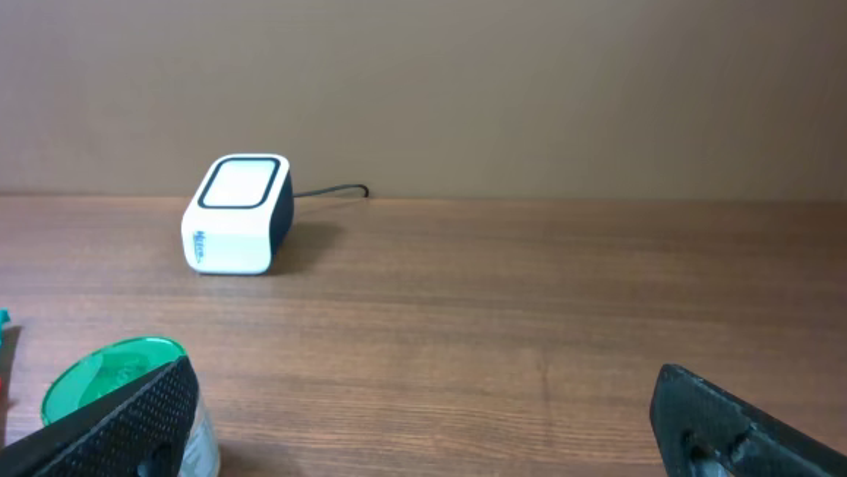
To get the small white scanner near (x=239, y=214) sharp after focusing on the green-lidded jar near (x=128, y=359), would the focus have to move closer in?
no
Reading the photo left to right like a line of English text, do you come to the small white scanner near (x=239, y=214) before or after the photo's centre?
before
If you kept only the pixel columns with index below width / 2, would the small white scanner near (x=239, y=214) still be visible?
yes
